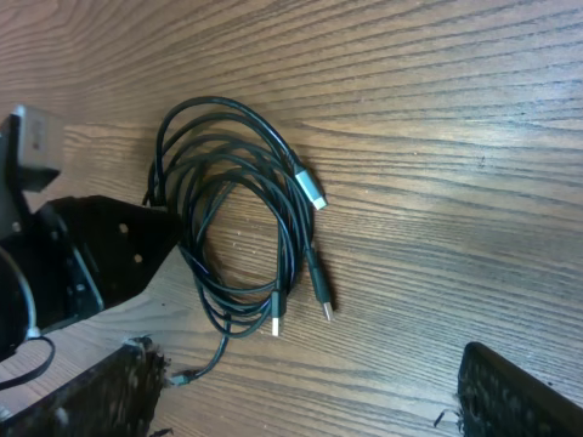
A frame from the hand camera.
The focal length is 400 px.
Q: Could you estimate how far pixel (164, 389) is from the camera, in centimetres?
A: 39.5 cm.
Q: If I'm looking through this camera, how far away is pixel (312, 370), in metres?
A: 0.290 m.
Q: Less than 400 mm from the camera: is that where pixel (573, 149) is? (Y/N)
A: Y.
